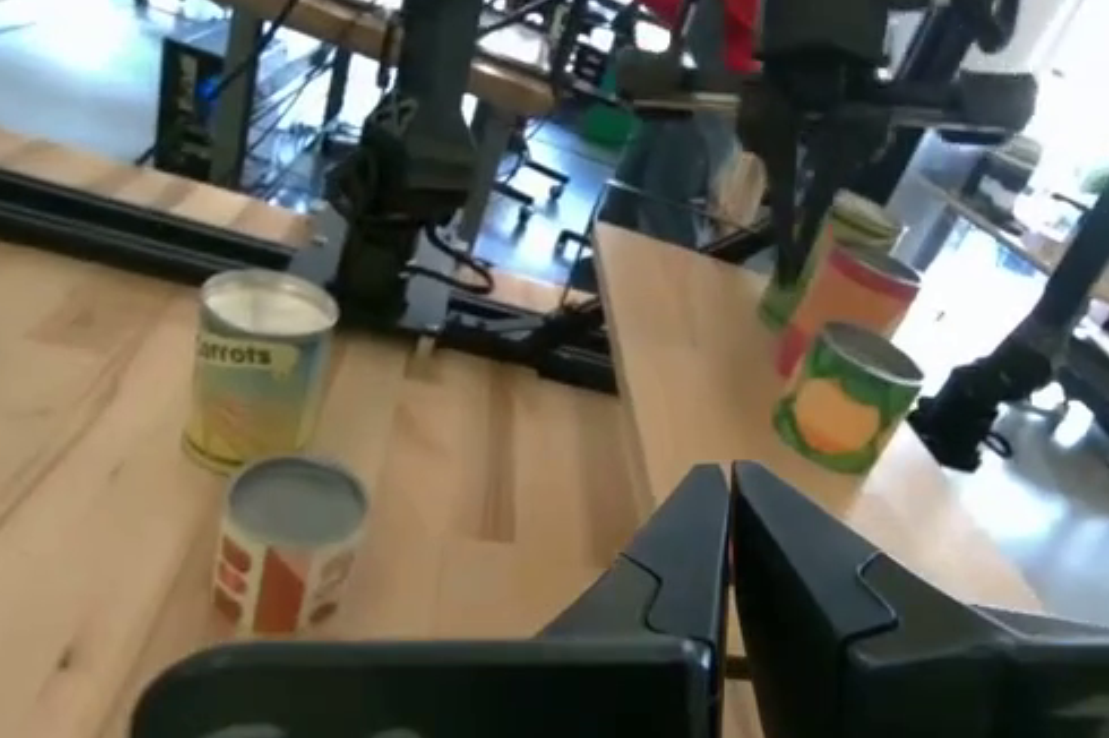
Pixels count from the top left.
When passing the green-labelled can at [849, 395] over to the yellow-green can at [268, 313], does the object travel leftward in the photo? yes
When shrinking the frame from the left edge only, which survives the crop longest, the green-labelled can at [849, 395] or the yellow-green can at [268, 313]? the green-labelled can
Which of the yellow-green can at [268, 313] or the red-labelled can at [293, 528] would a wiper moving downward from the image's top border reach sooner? the yellow-green can
